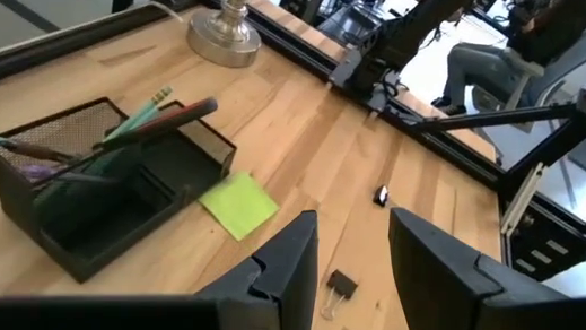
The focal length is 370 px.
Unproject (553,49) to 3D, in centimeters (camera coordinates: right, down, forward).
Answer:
(145.3, -64.6, 190.6)

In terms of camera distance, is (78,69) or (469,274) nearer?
(469,274)

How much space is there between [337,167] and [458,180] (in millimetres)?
290

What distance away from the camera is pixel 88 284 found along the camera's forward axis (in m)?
0.35

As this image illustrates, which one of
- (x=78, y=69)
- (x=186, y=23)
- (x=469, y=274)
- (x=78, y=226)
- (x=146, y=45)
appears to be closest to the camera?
(x=469, y=274)

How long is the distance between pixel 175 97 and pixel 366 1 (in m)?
2.97

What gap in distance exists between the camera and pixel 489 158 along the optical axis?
0.80 m

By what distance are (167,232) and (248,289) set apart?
37.2 cm

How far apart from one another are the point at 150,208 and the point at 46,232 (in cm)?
9.7

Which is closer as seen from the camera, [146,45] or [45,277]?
[45,277]

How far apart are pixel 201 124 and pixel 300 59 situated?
1.154 ft

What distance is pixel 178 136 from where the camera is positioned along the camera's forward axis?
0.48 metres

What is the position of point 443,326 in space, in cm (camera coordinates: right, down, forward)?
(2.9, 3.1, 6.9)

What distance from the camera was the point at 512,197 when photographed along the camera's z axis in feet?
2.30

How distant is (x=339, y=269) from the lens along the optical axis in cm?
46.0

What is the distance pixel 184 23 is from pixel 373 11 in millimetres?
2701

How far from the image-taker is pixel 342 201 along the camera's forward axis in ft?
1.78

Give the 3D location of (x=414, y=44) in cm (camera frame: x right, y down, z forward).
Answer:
(21.6, -21.3, 62.9)

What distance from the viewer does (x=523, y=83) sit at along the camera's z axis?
2025 millimetres

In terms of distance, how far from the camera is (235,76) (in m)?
0.64

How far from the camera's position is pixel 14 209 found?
33.7 centimetres

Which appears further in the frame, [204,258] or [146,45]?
[146,45]

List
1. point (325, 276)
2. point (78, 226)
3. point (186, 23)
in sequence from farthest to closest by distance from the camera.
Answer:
point (186, 23), point (325, 276), point (78, 226)
